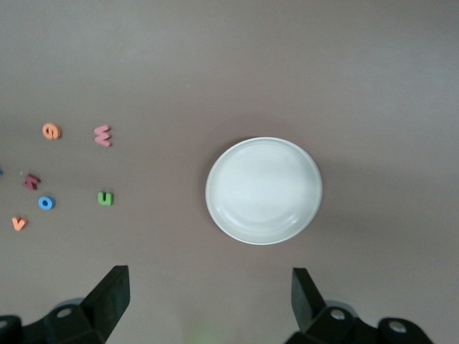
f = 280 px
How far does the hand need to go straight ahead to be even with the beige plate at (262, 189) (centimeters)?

The beige plate at (262, 189): 33.3 cm.

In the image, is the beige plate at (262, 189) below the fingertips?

No.

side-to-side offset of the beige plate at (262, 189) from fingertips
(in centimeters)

7.0 cm right.

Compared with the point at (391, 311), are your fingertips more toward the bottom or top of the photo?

The fingertips are closer to the top edge than the point at (391, 311).

